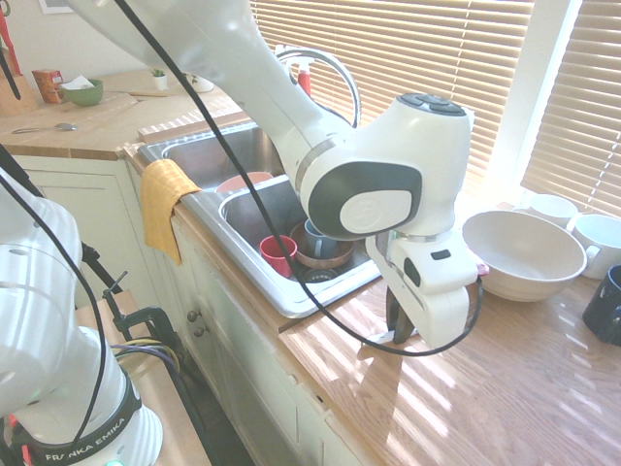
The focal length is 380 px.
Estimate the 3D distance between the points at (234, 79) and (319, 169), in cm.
11.9
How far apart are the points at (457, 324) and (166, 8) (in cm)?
38.4
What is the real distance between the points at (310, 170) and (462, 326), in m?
0.24
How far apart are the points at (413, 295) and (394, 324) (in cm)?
13.1
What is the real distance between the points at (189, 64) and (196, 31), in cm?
3.4
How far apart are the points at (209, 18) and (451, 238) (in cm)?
31.5
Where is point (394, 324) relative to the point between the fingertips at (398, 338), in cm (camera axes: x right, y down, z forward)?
-0.7, -2.1, -0.4
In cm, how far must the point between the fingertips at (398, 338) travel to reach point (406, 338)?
3.4
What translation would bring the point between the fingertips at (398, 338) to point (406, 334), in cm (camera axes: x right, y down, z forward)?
0.1, -1.7, -4.1
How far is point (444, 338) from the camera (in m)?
0.42
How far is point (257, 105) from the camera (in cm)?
38.9
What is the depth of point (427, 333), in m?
0.43
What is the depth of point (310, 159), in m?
0.37
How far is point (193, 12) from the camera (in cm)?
23.2
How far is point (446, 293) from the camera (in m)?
0.40
